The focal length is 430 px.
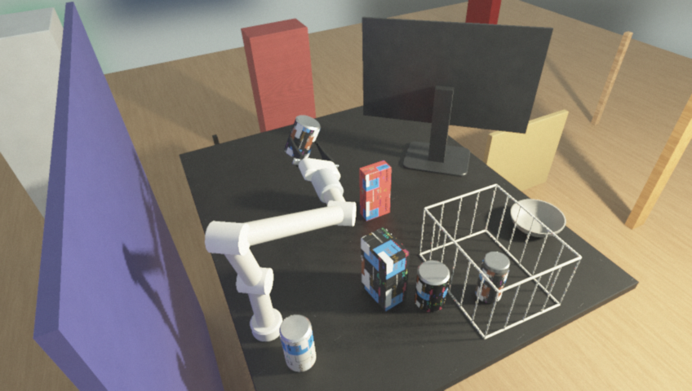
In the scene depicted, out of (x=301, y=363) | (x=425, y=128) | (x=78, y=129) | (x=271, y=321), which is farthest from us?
(x=425, y=128)

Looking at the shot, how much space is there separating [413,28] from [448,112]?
11.12 inches

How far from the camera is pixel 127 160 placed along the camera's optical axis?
4.059ft

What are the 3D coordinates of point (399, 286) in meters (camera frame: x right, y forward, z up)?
(0.126, 1.020, -0.215)

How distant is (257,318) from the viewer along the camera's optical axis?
0.97m

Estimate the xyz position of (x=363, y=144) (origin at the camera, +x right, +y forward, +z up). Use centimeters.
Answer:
(6.6, 162.1, 19.1)

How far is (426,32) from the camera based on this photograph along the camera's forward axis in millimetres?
1263

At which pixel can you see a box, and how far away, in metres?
(374, 190), 1.236 metres

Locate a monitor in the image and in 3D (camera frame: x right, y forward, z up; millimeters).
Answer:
(450, 81), at (324, 1333, 354)

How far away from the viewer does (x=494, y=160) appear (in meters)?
2.50

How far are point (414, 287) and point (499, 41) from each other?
0.73 m

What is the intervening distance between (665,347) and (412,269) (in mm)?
1574

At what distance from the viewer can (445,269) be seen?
1001 millimetres

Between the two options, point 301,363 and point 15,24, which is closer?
point 301,363

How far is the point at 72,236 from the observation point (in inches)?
20.06

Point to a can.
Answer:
[297, 342]

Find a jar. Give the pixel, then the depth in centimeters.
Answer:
(495,274), 98.4 centimeters

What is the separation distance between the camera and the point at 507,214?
1296mm

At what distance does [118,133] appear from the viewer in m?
1.25

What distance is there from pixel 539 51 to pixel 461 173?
1.426ft

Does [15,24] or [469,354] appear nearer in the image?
[469,354]
